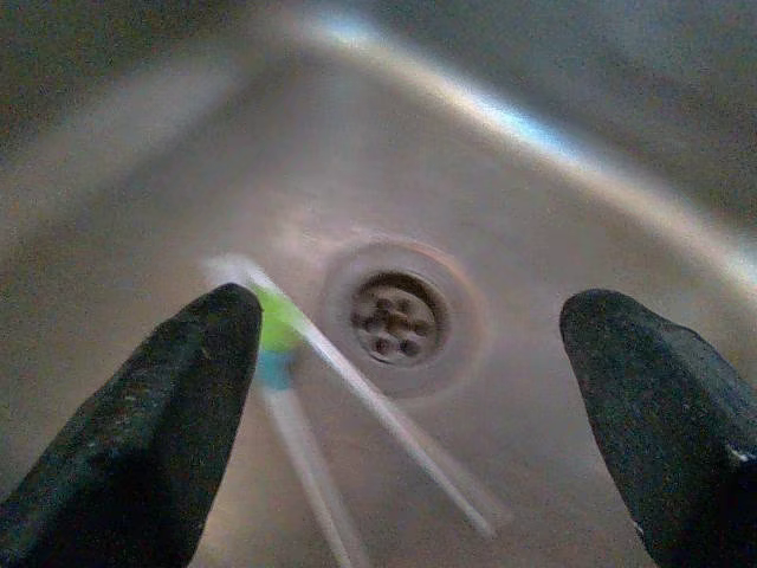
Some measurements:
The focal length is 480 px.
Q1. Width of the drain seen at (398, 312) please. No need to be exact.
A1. Something like 5 centimeters.

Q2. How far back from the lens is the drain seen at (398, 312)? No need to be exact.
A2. Its depth is about 25 centimeters.

